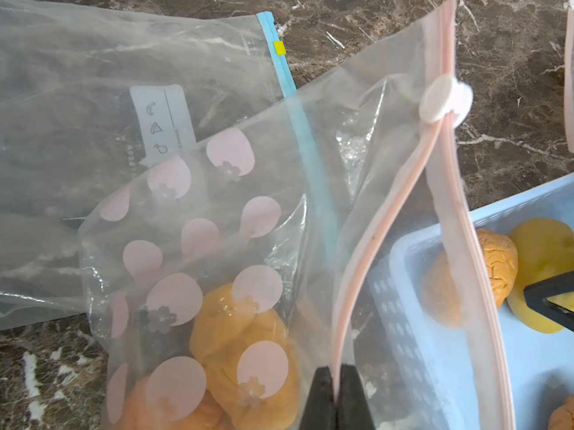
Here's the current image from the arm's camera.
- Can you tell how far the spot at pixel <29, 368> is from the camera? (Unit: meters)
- 0.217 m.
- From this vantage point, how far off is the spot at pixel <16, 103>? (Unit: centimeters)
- 26.9 cm.
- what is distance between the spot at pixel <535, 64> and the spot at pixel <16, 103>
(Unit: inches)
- 21.9 in.
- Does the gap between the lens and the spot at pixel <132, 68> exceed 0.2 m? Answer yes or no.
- Yes.
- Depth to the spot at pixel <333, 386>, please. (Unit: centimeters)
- 8.4 cm.
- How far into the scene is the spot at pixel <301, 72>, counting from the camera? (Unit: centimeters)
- 30.7 cm.
